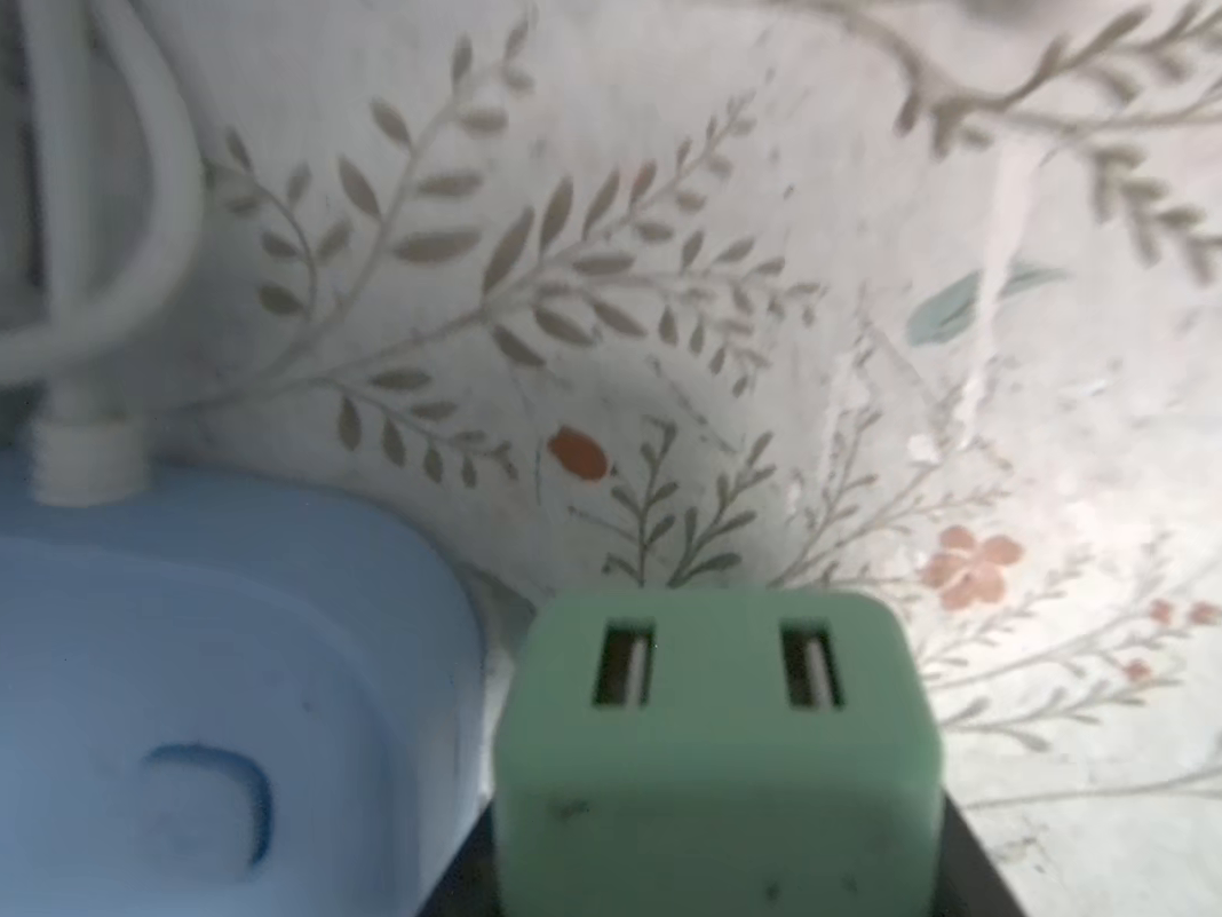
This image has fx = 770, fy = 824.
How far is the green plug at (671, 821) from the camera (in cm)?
6.7
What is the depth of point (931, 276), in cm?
11.2
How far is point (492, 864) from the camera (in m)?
0.078
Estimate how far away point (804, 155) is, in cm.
10.9
